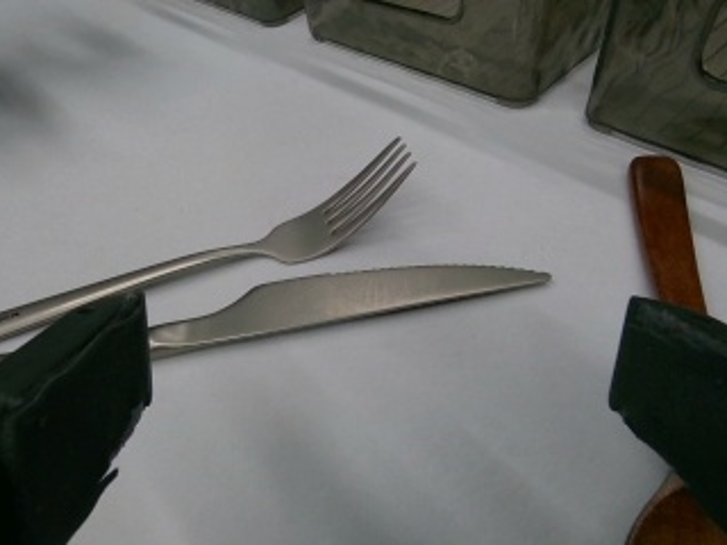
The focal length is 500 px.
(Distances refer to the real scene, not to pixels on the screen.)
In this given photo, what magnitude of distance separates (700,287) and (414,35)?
6.47 inches

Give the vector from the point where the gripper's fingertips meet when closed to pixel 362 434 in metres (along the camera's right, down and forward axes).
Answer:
(-0.001, 0.039, 0.024)

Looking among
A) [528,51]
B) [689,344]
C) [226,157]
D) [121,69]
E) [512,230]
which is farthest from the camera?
[121,69]

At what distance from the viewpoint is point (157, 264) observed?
18.5 cm

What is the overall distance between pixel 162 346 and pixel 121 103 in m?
0.186

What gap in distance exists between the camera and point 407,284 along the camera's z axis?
164mm

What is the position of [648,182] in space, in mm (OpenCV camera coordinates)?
(98, -31, 176)

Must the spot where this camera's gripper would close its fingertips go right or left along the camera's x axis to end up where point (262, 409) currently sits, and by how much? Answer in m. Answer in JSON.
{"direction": "left", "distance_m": 0.031}

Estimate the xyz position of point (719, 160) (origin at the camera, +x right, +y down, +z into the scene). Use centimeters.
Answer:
(12.5, -4.0, 18.3)

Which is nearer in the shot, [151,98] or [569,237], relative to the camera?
[569,237]

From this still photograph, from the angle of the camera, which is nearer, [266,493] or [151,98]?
[266,493]

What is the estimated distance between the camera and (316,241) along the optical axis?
7.19 inches

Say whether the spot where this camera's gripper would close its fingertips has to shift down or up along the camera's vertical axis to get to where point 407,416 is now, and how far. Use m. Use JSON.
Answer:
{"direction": "down", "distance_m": 0.034}

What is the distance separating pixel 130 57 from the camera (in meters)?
0.316

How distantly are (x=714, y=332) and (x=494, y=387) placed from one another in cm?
7.6

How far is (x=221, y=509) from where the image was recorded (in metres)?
0.128

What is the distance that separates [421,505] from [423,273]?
7.1 centimetres

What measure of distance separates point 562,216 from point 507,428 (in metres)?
0.082

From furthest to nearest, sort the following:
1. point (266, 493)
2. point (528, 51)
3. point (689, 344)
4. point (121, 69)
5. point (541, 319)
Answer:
point (121, 69) > point (528, 51) > point (541, 319) > point (266, 493) > point (689, 344)

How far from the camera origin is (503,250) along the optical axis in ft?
0.565

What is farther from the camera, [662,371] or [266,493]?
[266,493]

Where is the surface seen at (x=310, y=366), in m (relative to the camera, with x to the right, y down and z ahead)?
(-0.017, 0.029, 0.153)

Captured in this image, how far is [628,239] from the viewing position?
0.553ft

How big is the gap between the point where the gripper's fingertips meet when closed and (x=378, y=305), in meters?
0.048

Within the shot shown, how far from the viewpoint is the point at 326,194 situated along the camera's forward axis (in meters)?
0.202

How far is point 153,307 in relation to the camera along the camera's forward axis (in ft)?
0.576

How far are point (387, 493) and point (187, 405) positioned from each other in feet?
0.217
